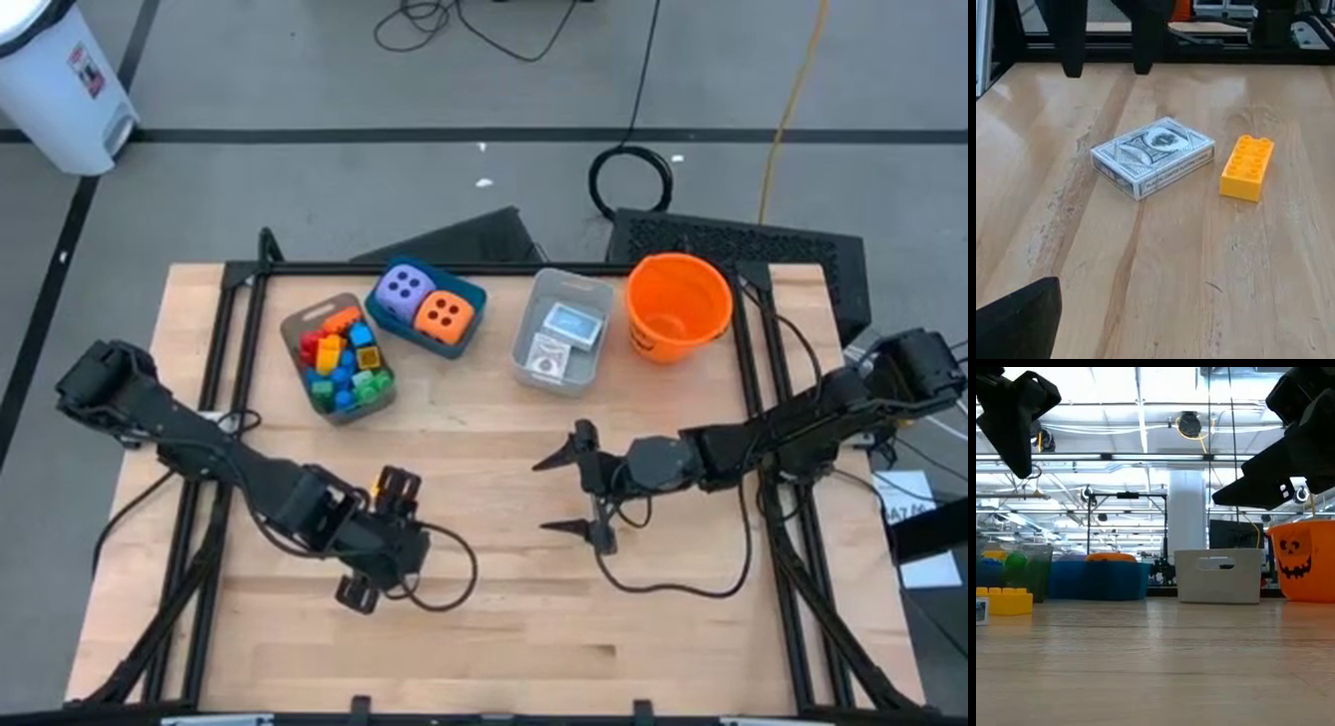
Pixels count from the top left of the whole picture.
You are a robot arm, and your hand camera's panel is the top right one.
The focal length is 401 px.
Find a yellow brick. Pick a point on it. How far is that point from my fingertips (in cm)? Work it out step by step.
Where the fingertips would meet: at (1203, 292), depth: about 10.9 cm
Yellow brick: at (1247, 166), depth: about 32.2 cm
Forward = object depth - fingertip depth = 32.2 - 10.9 = 21.3 cm
Right of the fingertips: about 5.6 cm
Down from the fingertips: about -6.5 cm
Distance = sqrt(forward^2 + right^2 + down^2) = sqrt(21.3^2 + 5.6^2 + (-6.5)^2) = 23.0 cm
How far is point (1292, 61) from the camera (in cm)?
52.8
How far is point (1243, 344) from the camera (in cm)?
22.6
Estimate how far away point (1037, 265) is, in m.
0.276
